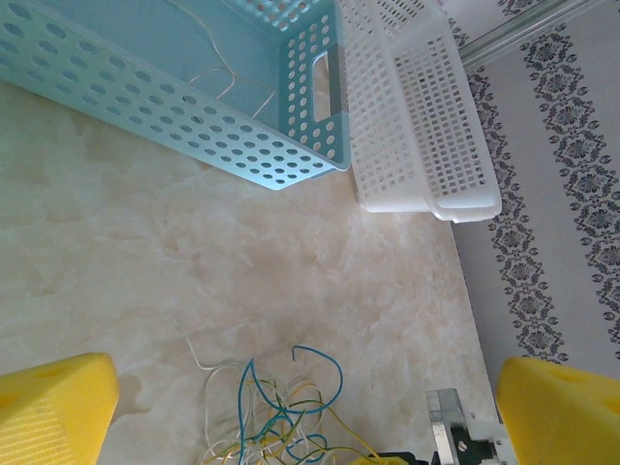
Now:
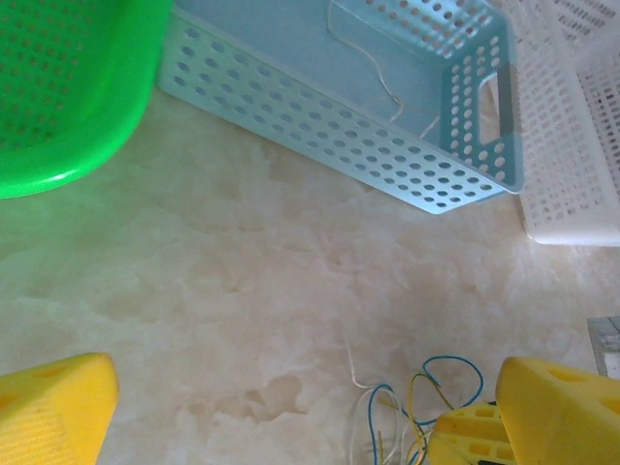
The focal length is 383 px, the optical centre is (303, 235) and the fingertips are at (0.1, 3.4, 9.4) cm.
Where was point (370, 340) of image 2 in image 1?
[215, 322]
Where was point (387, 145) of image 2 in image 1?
[218, 123]
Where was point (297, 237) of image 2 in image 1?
[126, 224]
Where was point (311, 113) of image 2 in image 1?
[127, 86]
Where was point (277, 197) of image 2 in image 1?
[97, 179]
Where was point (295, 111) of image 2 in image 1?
[108, 82]
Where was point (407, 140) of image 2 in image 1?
[237, 119]
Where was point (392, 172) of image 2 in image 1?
[228, 150]
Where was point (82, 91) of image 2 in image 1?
out of view
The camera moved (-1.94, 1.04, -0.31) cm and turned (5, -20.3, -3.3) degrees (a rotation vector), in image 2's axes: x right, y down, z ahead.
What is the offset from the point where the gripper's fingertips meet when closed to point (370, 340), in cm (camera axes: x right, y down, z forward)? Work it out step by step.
Same point in image 1: (215, 322)
Lens distortion: small
Corrected for the turn = (215, 322) rotated by (-5, 20.3, 3.3) degrees = (346, 355)
Disparity in x = 346 - 370 = -24 px
Pixels from centre = 346 - 303 = 43 px
Depth = (focal length * move right - pixels from centre * move ahead) / disparity = (383 * (-1.94) - 43 * (-0.31)) / (-24) = (-743.02 - (-13.33)) / (-24) = -729.69 / (-24) = 30.4 cm
Right of the camera = (x - centre x) * depth / focal length = (370 - 303) * 30.4 / 383 = 5.3 cm
Down from the camera = (y - centre y) * depth / focal length = (340 - 235) * 30.4 / 383 = 8.3 cm
Offset = (right, down, depth) - fingertips = (5.3, 8.3, 30.4) - (0.1, 3.4, 9.4) = (5.2, 4.9, 21.0) cm
Would the fingertips close on that exact spot? no
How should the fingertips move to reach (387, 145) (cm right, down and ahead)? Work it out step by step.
Same point in image 1: (218, 123)
Lens distortion: small
Corrected for the turn = (218, 123) rotated by (-5, 20.3, 3.3) degrees = (361, 159)
Disparity in x = 361 - 387 = -26 px
Pixels from centre = 361 - 303 = 58 px
Depth = (focal length * move right - pixels from centre * move ahead) / disparity = (383 * (-1.94) - 58 * (-0.31)) / (-26) = (-743.02 - (-17.98)) / (-26) = -725.04 / (-26) = 27.9 cm
Right of the camera = (x - centre x) * depth / focal length = (387 - 303) * 27.9 / 383 = 6.1 cm
Down from the camera = (y - centre y) * depth / focal length = (145 - 235) * 27.9 / 383 = -6.6 cm
Offset = (right, down, depth) - fingertips = (6.1, -6.6, 27.9) - (0.1, 3.4, 9.4) = (6.0, -10.0, 18.5) cm
Would the fingertips close on that exact spot? no
